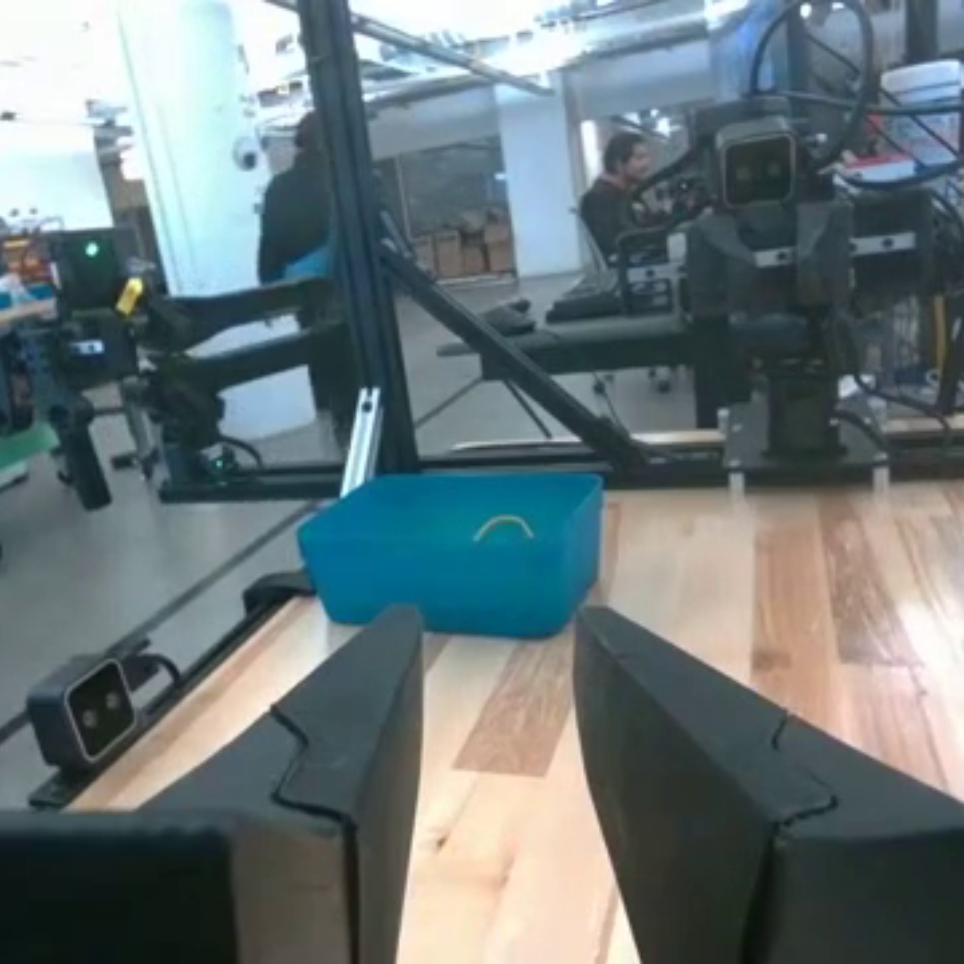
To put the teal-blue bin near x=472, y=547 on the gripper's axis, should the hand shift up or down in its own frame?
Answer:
down
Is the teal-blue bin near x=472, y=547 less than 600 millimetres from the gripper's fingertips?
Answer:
yes
